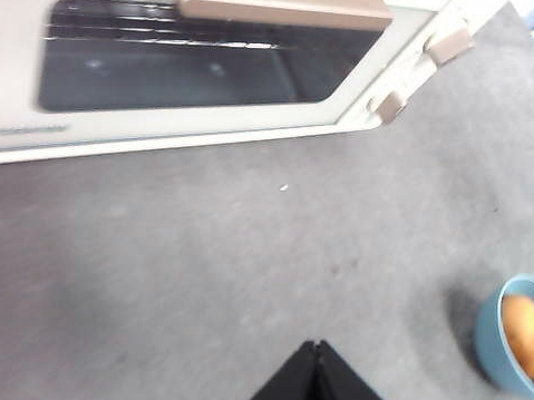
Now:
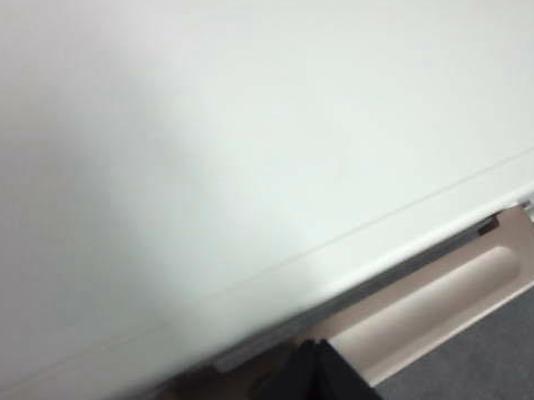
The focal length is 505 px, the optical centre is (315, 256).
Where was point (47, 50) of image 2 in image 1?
out of view
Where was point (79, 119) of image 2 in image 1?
out of view
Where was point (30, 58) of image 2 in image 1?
out of view
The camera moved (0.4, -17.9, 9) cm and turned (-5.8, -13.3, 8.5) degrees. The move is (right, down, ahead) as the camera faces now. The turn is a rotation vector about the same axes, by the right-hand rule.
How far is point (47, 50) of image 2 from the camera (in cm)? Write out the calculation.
In image 1: out of view, so can't triangulate
Depth by eye ≈ 12.3 cm
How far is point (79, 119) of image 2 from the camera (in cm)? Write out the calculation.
In image 1: out of view, so can't triangulate
Depth by eye ≈ 12.3 cm
